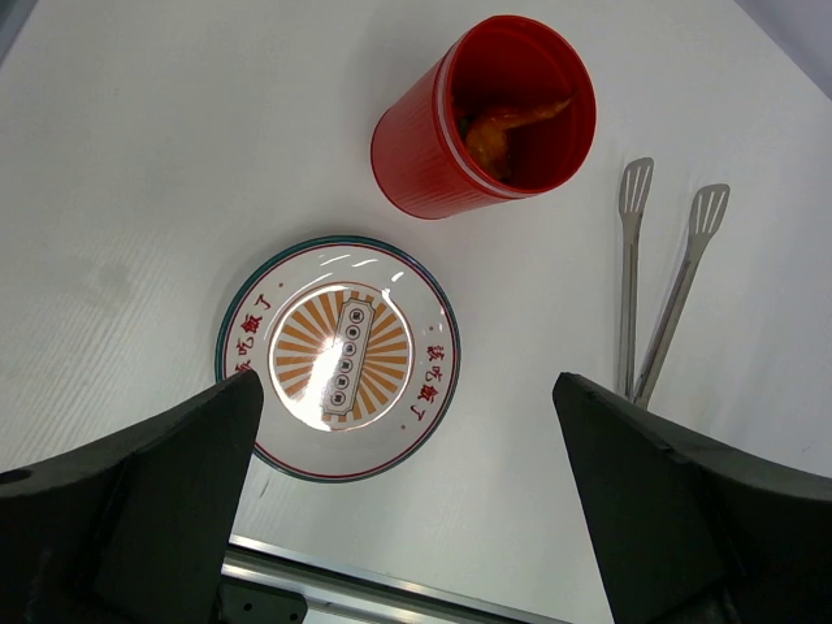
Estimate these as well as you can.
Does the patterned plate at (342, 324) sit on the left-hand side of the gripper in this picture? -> Yes.
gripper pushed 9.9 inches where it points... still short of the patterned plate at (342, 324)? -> No.
